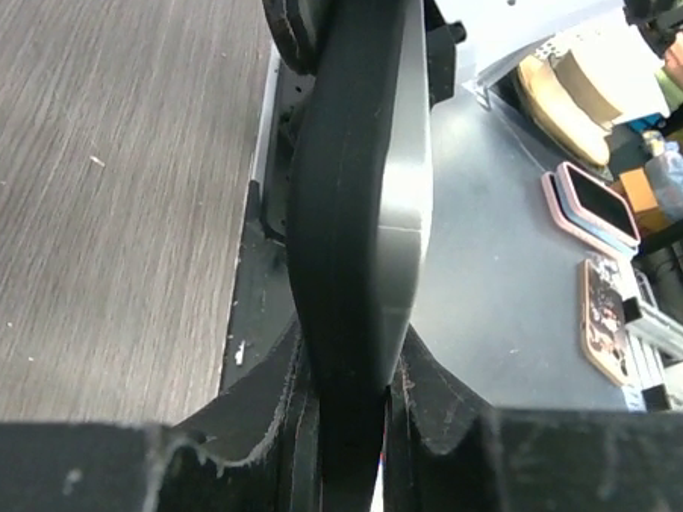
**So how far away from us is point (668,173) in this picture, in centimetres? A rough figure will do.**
310 cm.

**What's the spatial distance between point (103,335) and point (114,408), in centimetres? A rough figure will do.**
4 cm.

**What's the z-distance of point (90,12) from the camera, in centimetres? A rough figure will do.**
39 cm.

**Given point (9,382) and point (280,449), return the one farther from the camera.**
Point (9,382).

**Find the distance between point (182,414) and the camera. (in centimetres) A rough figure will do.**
31 cm.

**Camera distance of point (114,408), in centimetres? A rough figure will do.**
29 cm.

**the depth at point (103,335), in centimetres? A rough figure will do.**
30 cm.

